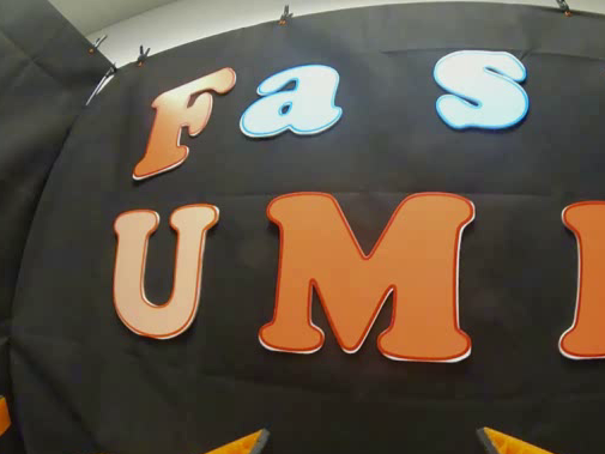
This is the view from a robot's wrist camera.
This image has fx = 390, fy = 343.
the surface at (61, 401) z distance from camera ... 688 millimetres
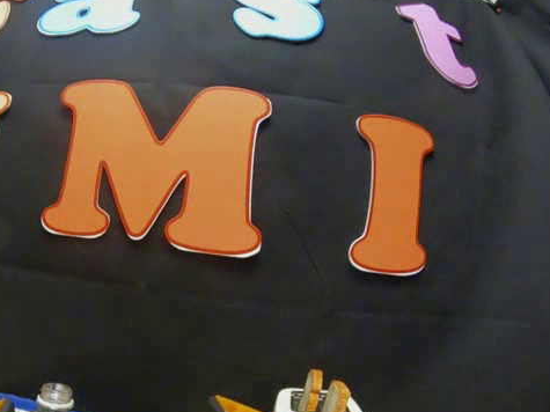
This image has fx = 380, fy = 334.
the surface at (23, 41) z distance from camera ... 541 millimetres
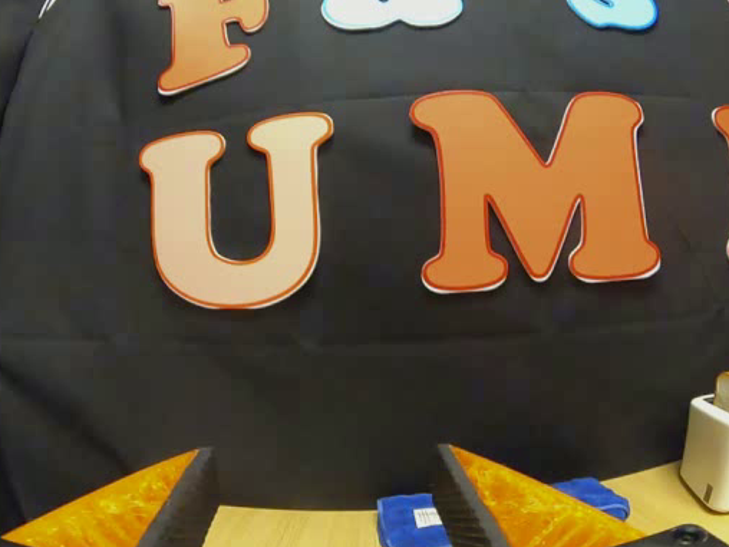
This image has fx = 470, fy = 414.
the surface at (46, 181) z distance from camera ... 653 millimetres
